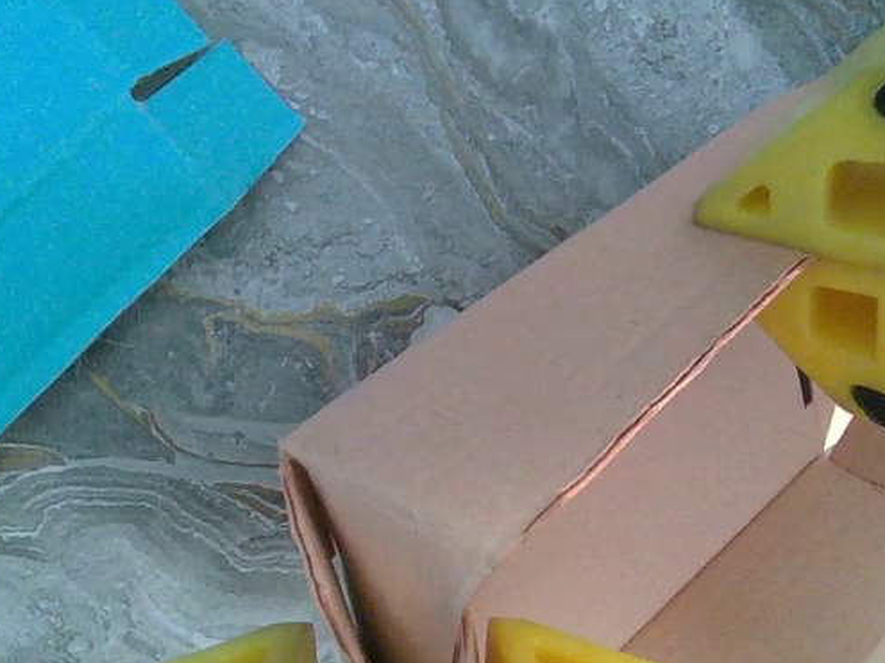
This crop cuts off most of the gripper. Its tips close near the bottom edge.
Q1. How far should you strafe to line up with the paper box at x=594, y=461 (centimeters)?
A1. right 2.0 cm

